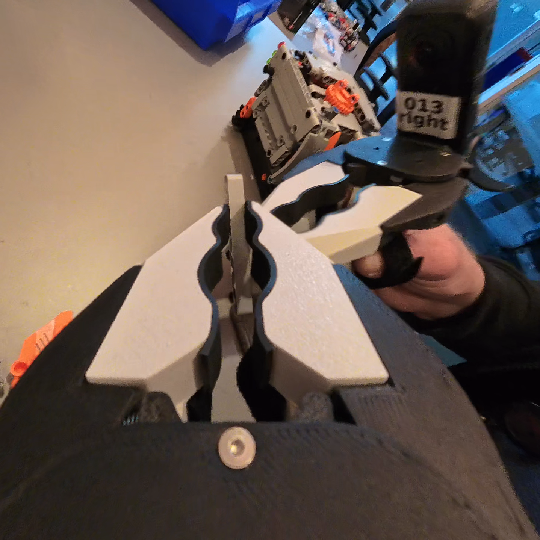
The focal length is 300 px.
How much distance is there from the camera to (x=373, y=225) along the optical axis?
155 mm

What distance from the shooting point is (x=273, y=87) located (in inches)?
10.41

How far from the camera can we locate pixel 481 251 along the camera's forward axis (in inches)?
141.43

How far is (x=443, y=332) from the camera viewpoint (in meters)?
0.278

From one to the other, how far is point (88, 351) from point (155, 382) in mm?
18

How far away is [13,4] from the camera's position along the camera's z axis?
0.200 meters

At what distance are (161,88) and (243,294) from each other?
0.240m

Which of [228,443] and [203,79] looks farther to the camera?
[203,79]

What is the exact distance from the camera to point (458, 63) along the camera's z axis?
0.161 m

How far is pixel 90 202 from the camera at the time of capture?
19.2 cm

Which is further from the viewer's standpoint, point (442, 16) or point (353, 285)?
point (442, 16)

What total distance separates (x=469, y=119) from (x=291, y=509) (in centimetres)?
22.5

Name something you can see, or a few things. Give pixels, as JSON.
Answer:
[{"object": "long grey holed plastic beam", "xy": [238, 228]}]

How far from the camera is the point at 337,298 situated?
86 millimetres

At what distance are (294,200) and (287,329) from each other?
112mm

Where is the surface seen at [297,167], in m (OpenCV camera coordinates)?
(0.018, -0.071, 0.204)

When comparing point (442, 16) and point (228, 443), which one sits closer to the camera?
point (228, 443)

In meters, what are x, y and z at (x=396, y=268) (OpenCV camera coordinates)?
(0.076, -0.003, 0.195)
